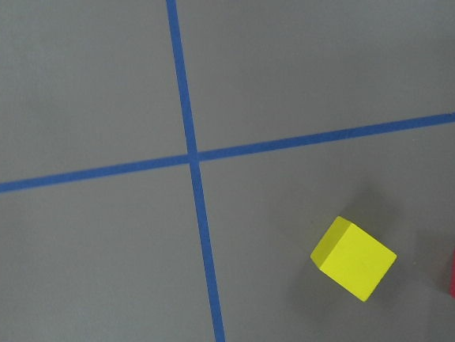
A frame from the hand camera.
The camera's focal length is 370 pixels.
open gripper how much for the yellow block at pixel column 347, row 254? Answer: around 63mm
the depth at the yellow block at pixel column 347, row 254? Answer: around 327mm
